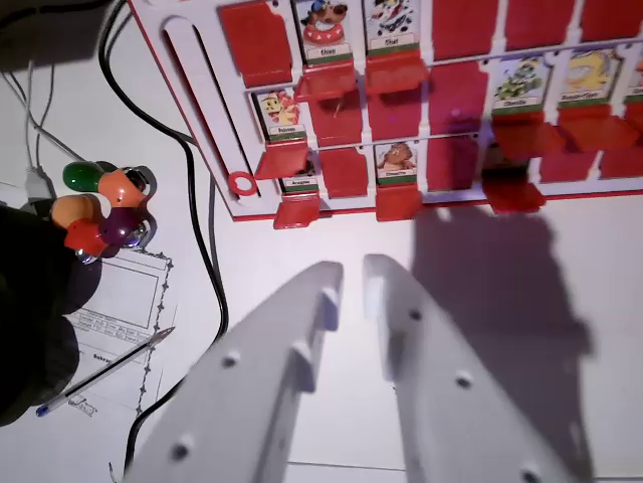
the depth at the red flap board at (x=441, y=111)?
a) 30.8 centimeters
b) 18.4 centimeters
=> b
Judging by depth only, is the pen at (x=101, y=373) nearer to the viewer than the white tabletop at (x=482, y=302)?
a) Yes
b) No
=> b
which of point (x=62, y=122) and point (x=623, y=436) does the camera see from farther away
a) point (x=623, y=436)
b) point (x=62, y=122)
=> b
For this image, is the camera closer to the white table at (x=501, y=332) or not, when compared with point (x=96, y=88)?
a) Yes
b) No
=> a
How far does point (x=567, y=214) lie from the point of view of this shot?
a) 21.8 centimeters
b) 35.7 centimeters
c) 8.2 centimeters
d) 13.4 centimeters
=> a
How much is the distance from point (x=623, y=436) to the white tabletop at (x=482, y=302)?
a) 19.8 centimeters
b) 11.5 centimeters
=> b
